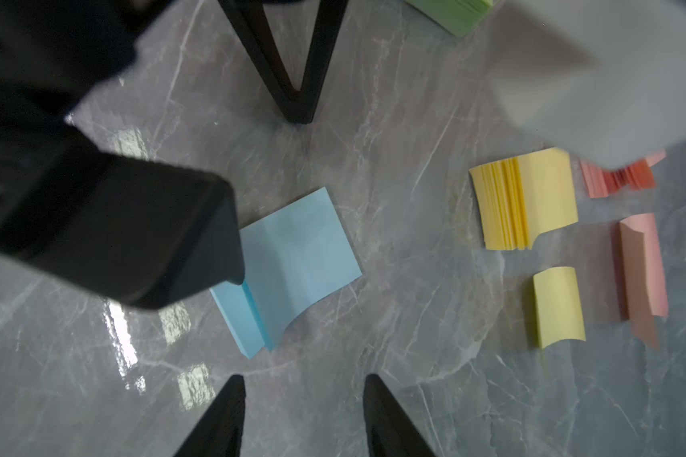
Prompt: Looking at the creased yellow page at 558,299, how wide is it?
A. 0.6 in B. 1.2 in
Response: B

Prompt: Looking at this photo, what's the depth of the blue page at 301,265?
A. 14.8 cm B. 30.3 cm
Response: A

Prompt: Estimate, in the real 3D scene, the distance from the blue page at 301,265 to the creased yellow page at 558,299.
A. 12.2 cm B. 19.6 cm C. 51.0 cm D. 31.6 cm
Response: B

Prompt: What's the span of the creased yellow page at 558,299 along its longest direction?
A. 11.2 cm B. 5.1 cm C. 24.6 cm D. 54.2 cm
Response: B

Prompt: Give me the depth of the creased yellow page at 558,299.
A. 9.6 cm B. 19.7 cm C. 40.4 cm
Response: B

